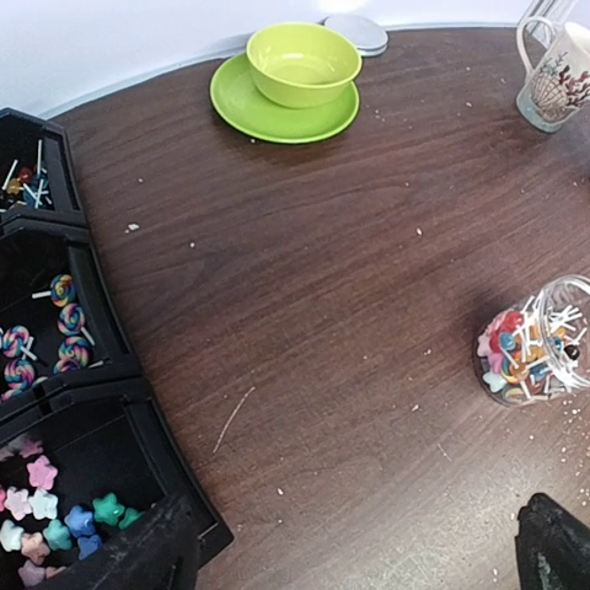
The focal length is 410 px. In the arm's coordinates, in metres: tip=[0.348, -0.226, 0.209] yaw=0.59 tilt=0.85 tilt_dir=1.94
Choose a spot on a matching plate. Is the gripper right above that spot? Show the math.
Matching plate: at (239, 111)
Where the gripper would land: (288, 489)
Gap right in the picture ≈ -0.077 m
Gap up in the picture ≈ 0.327 m
Picture right, in the arm's axes = (cos(yaw), sin(yaw)) = (cos(0.59), sin(0.59)) = (0.831, 0.556)
Picture up, in the arm's axes = (-sin(yaw), cos(yaw)) = (-0.556, 0.831)
Move = gap right × picture right + gap up × picture up = -0.077 × (0.831, 0.556) + 0.327 × (-0.556, 0.831) = (-0.246, 0.229) m
Goal = tip + move = (0.348, -0.226) + (-0.246, 0.229) = (0.102, 0.003) m
Distance to move = √((-0.246)² + 0.229²) = 0.336 m
Lined up (within 0.02 m)? 0.336 ≥ 0.02, so no
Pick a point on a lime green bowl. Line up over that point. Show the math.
Lime green bowl: at (304, 63)
Where the gripper would land: (288, 489)
Gap right in the picture ≈ -0.022 m, ignoring height (the point only appears right of the landing spot because of the viewpoint)
Gap up in the picture ≈ 0.407 m
Picture right, in the arm's axes = (cos(yaw), sin(yaw)) = (cos(0.59), sin(0.59)) = (0.831, 0.556)
Picture up, in the arm's axes = (-sin(yaw), cos(yaw)) = (-0.556, 0.831)
Move = gap right × picture right + gap up × picture up = -0.022 × (0.831, 0.556) + 0.407 × (-0.556, 0.831) = (-0.245, 0.326) m
Goal = tip + move = (0.348, -0.226) + (-0.245, 0.326) = (0.103, 0.100) m
Distance to move = √((-0.245)² + 0.326²) = 0.408 m
Lined up before moving (within 0.02 m)? 0.408 ≥ 0.02, so no
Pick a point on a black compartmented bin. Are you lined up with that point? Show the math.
Black compartmented bin: at (116, 325)
Where the gripper would land: (288, 489)
Gap right in the picture ≈ -0.127 m
Gap up in the picture ≈ 0.096 m
Picture right, in the arm's axes = (cos(yaw), sin(yaw)) = (cos(0.59), sin(0.59)) = (0.831, 0.556)
Picture up, in the arm's axes = (-sin(yaw), cos(yaw)) = (-0.556, 0.831)
Move = gap right × picture right + gap up × picture up = -0.127 × (0.831, 0.556) + 0.096 × (-0.556, 0.831) = (-0.159, 0.009) m
Goal = tip + move = (0.348, -0.226) + (-0.159, 0.009) = (0.189, -0.217) m
Distance to move = √((-0.159)² + 0.009²) = 0.159 m
Lined up (within 0.02 m)? 0.159 ≥ 0.02, so no
